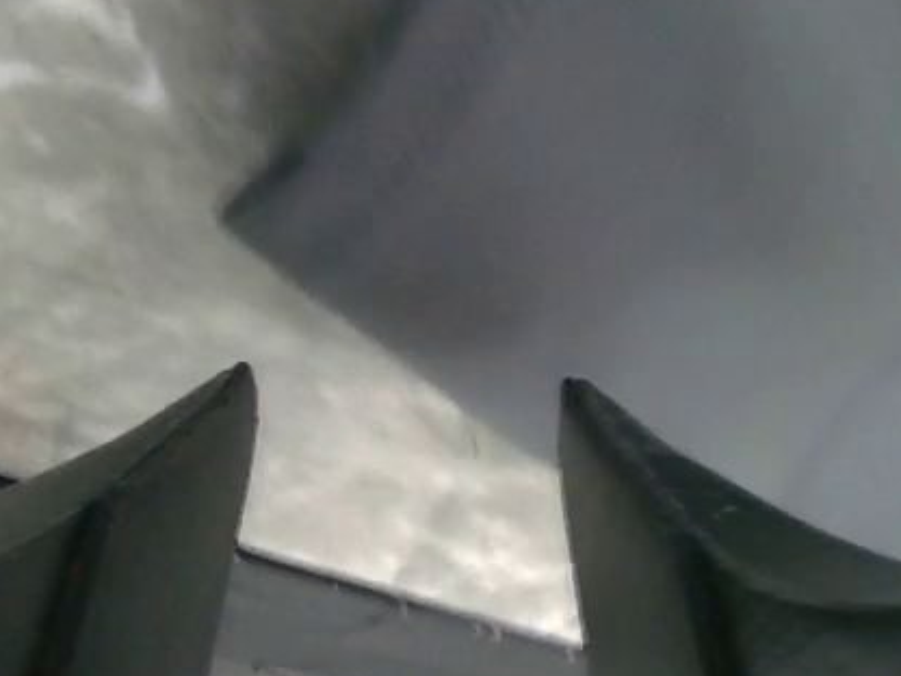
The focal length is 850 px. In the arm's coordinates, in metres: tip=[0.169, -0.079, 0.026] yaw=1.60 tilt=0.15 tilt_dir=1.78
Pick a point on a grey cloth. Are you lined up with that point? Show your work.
Grey cloth: at (741, 124)
Spot straight below the gripper: (392, 294)
Error right in the image ≈ 0.059 m
Error up in the image ≈ 0.037 m
Image right, in the arm's axes = (cos(yaw), sin(yaw)) = (cos(1.60), sin(1.60)) = (-0.029, 1.000)
Image up, in the arm's axes = (-sin(yaw), cos(yaw)) = (-1.000, -0.029)
Move = error right × image right + error up × image up = 0.059 × (-0.029, 1.000) + 0.037 × (-1.000, -0.029) = (-0.039, 0.058) m
Goal = tip + move = (0.169, -0.079) + (-0.039, 0.058) = (0.130, -0.021) m
Distance to move = √((-0.039)² + 0.058²) = 0.070 m
Lined up (within 0.02 m)? 0.070 ≥ 0.02, so no
